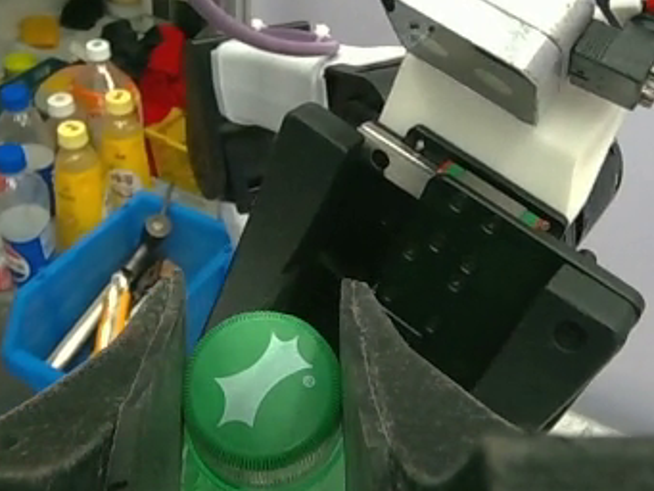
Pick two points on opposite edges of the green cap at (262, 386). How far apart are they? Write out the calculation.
Real size ≈ 2.9 cm
Endpoints: (262, 313), (262, 486)
Size in the image = 486 − 313 = 173 px
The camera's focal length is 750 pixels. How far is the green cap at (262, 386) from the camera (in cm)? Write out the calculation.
Depth = focal length × real size ÷ size in the image = 750 × 2.9 ÷ 173 = 12.6 cm
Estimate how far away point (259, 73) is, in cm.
46.4
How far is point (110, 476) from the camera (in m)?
0.07
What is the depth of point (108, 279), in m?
0.87
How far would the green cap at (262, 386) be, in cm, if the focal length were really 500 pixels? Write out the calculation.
Depth = focal length × real size ÷ size in the image = 500 × 2.9 ÷ 173 = 8.4 cm
